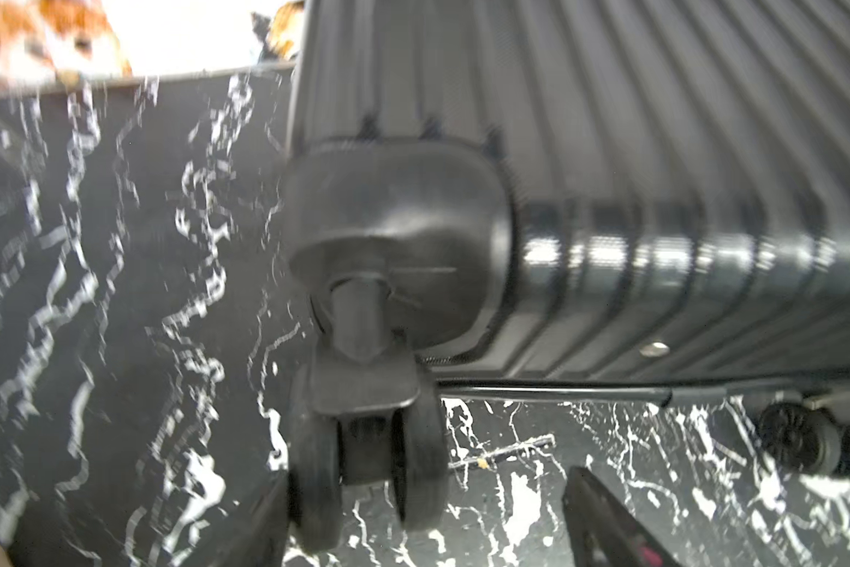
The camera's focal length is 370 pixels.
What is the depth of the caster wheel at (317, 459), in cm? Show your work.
True size: about 1.2 cm
Edge pixels: (289, 461), (339, 459)
Size in pixels = sqrt((339 - 289)^2 + (461 - 459)^2) = 50 px
Depth = focal length * true size / size in pixels = 370 * 1.2 / 50 = 8.9 cm
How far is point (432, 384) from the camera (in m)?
0.097
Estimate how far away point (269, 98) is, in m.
0.420
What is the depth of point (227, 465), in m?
0.270
